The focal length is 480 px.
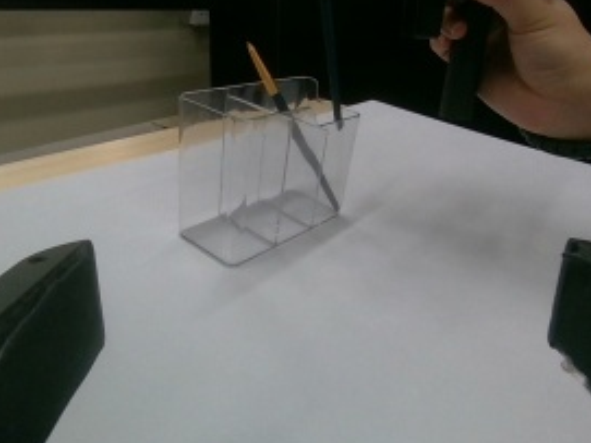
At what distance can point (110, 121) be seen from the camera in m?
1.718

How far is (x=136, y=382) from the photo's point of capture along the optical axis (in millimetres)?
219

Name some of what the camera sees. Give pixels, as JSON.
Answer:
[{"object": "clear compartmented organizer", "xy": [251, 199]}]

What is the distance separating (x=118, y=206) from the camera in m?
0.361

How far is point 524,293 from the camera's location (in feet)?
1.076

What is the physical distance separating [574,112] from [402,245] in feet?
0.475

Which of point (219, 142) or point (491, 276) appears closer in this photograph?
point (219, 142)

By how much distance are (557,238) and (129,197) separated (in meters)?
0.356

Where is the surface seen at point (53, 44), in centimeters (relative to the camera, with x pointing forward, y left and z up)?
(144.1, 75.3, 54.9)

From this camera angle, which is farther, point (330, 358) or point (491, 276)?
point (491, 276)

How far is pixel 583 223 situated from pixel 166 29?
5.534ft

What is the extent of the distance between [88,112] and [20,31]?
34.0 centimetres

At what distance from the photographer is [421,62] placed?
1.306 meters

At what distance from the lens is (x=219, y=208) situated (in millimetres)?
301

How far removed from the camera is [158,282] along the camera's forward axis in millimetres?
287

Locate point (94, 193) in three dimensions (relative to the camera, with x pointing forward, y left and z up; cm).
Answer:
(37.5, 16.2, 2.3)

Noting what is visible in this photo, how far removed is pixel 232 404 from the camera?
216 mm

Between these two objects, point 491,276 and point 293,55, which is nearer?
point 491,276
